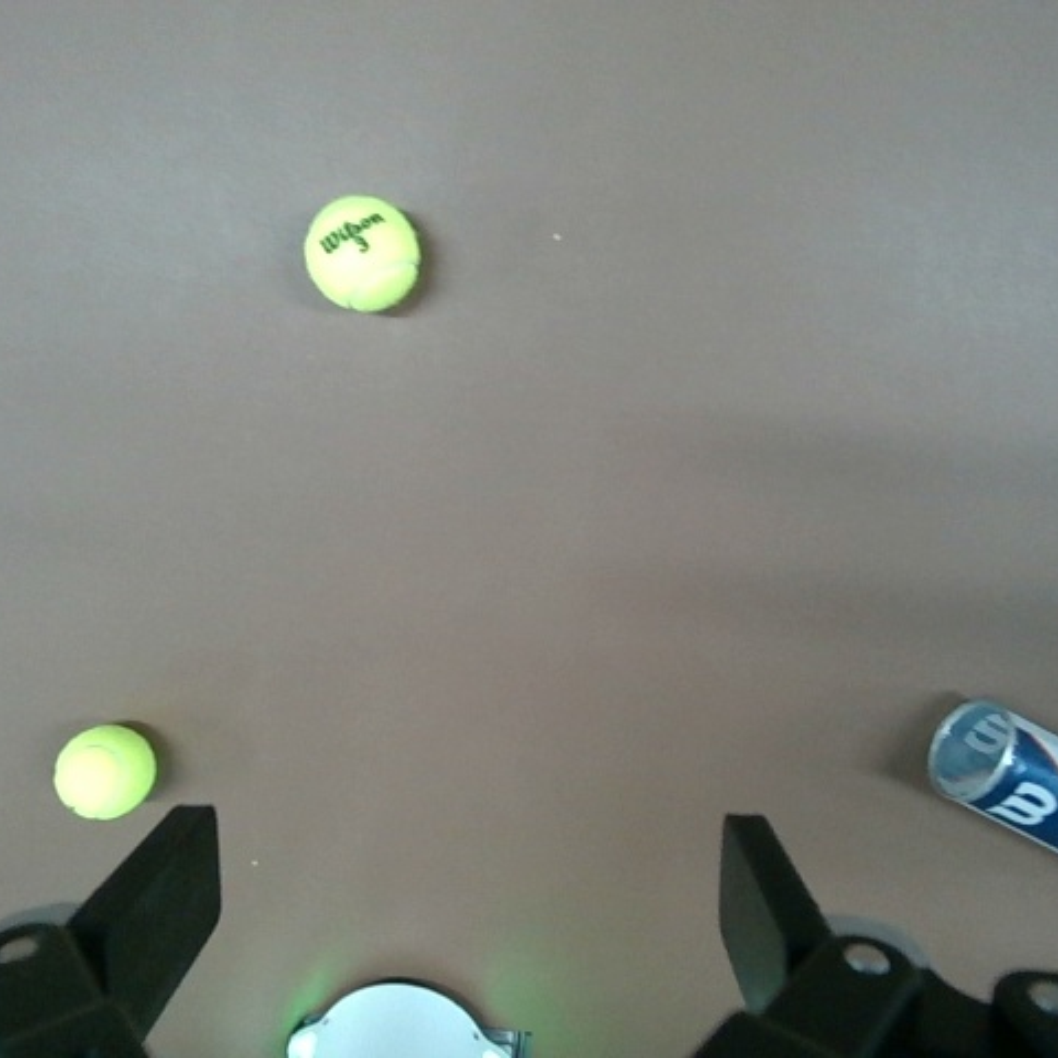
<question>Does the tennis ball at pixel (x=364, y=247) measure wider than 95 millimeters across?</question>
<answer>No.</answer>
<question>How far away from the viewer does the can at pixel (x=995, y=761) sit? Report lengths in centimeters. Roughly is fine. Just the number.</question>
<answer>58</answer>
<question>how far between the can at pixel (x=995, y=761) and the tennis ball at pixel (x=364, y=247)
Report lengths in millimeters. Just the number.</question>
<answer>536</answer>
